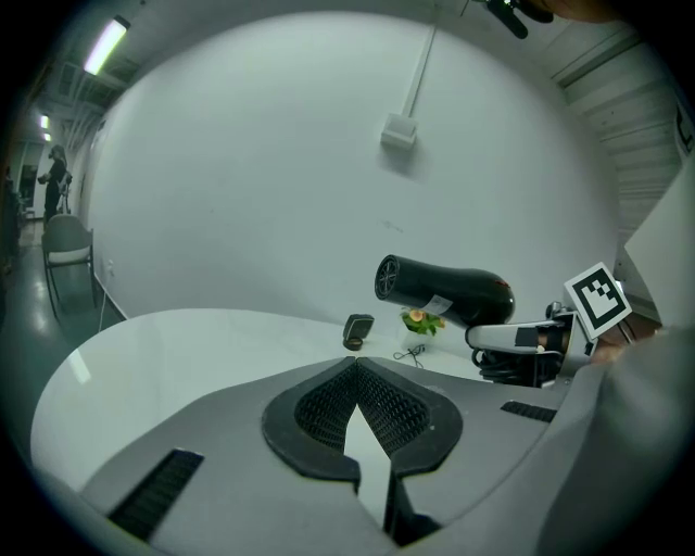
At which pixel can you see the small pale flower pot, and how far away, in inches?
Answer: (418, 338), 16.1 inches
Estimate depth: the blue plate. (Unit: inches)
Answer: There isn't a blue plate in this view.
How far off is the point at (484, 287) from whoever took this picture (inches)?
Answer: Estimated at 6.3 inches.
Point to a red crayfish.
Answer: There isn't a red crayfish in this view.
